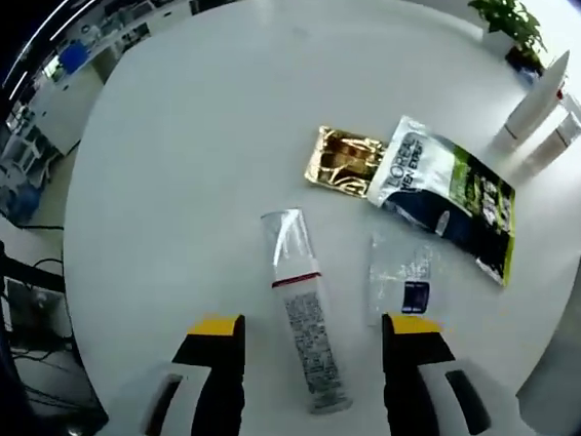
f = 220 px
**Question:** Which direction, left or right, in the image should the gold sachet @ x=345, y=160 be carried to place it onto the white-and-green packet @ x=453, y=191?
**Answer:** right

**Question:** If the gold sachet @ x=345, y=160 slid into the white-and-green packet @ x=453, y=191, which way would the white-and-green packet @ x=453, y=191 get knocked from the camera's view, right or left?
**Answer:** right

